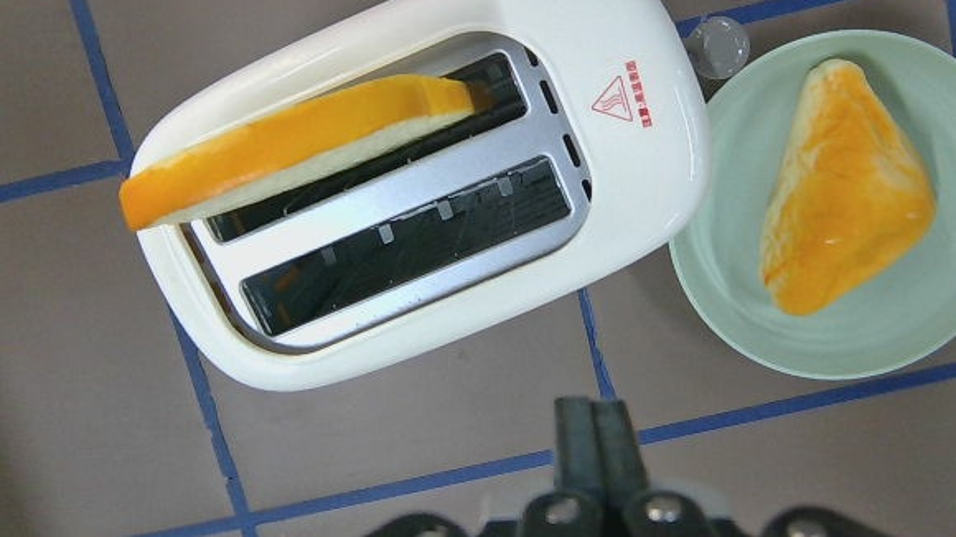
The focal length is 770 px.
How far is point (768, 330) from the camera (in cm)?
45.3
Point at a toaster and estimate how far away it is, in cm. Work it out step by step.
Position in the image: (360, 269)
Edge pixels: (158, 283), (686, 59)
Apparent size = √((686 − 158)² + (283 − 59)²) = 574 px
Actual size ≈ 21.7 cm
Depth = focal length × actual size / apparent size = 770 × 21.7 / 574 = 29.1 cm
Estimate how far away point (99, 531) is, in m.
0.50
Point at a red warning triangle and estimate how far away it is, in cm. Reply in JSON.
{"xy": [613, 102], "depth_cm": 27.8}
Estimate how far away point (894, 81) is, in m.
0.43
